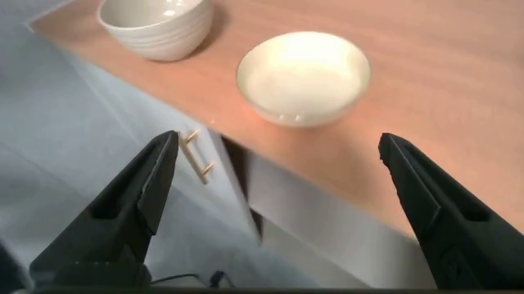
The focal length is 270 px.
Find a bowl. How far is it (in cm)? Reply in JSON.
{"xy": [304, 72], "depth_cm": 33.0}
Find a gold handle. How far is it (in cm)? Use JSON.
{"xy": [195, 168], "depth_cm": 45.3}
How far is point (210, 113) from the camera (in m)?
0.297
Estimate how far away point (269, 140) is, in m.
0.268
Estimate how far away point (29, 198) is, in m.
0.653
